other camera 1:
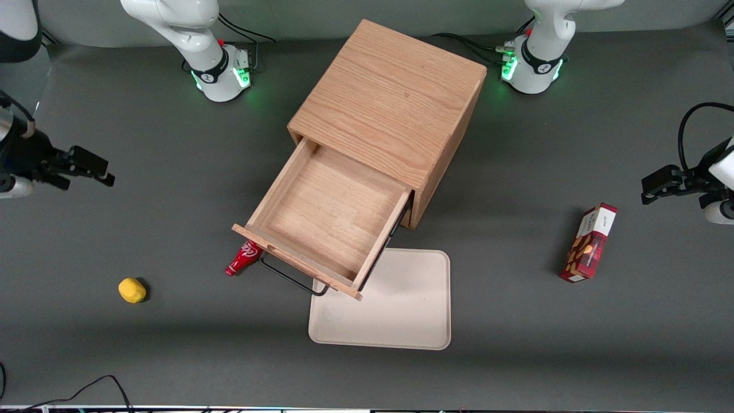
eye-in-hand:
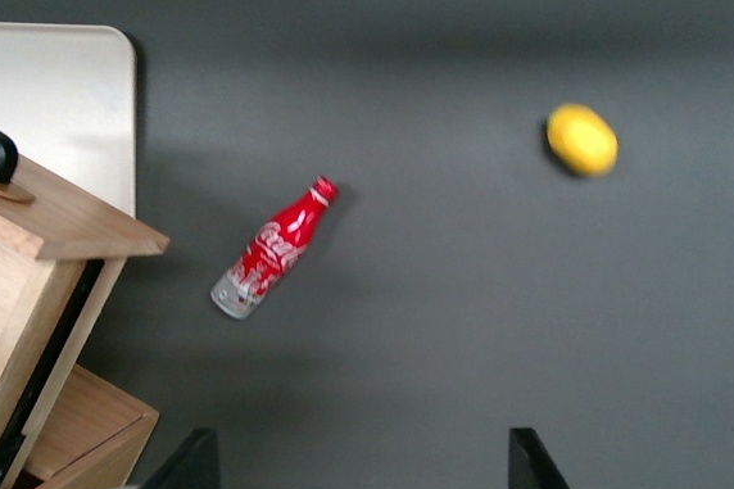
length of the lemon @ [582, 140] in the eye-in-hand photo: 9.1 cm.
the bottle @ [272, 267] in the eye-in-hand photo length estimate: 19.4 cm.
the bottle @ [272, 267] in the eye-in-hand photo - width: 5.5 cm.
